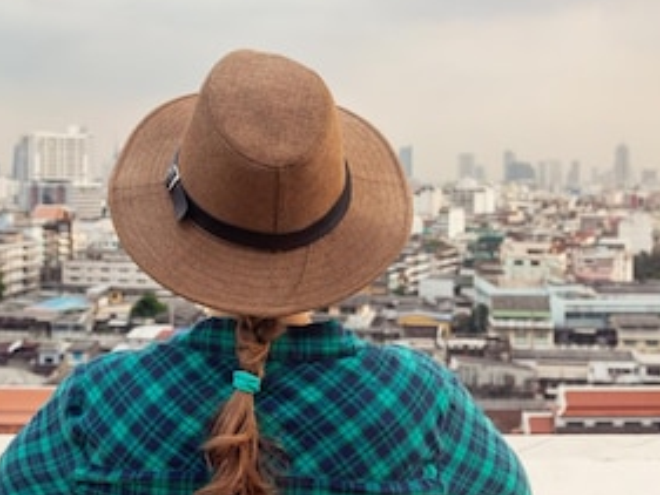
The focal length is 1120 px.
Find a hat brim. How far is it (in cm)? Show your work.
Position in the image: (252, 266)
Edge pixels: (111, 214), (407, 238)
Size in the image = sqrt((407 - 111)^2 + (238 - 214)^2) = 297 px
True size ≈ 30.5 cm
Distance = focal length * true size / size in the image = 1120 * 30.5 / 297 = 115.0 cm
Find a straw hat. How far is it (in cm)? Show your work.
Position in the image: (259, 193)
Edge pixels: (113, 174), (409, 212)
Size in the image = sqrt((409 - 113)^2 + (212 - 174)^2) = 298 px
True size ≈ 29.5 cm
Distance = focal length * true size / size in the image = 1120 * 29.5 / 298 = 110.9 cm
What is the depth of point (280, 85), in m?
1.09
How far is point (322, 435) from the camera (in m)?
1.09
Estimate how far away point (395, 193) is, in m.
1.24
